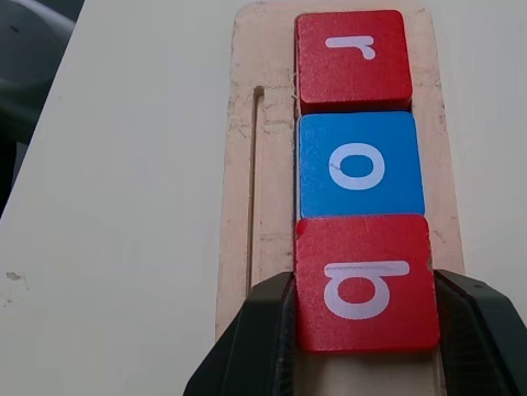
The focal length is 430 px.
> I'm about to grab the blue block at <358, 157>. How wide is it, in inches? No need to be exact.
I'd put it at 1 inch.
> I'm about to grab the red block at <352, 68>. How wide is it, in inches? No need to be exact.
I'd put it at 1 inch.
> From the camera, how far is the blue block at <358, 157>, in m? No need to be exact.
0.11 metres or so.
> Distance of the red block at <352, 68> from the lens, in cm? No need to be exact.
It's roughly 11 centimetres from the lens.
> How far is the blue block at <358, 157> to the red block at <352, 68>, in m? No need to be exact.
Close to 0.03 metres.
